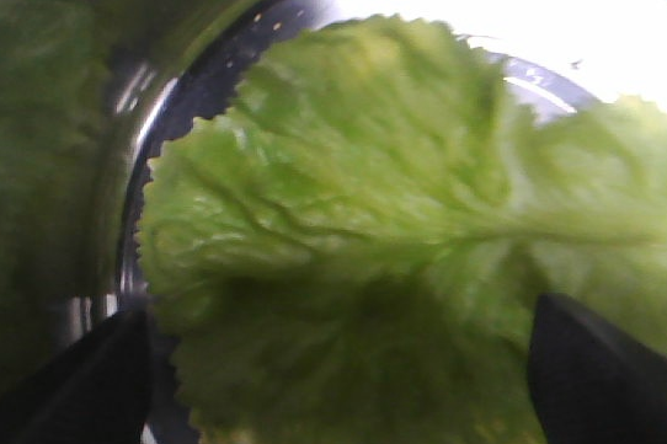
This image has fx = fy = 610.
How far past the fingertips, in the pointing direction, is the lettuce leaf seen at [363, 277]?

10 millimetres

For this frame, decide whether the end effector is aligned with the lettuce leaf seen at [363, 277] to within 25 millimetres. Reply YES or NO.

YES

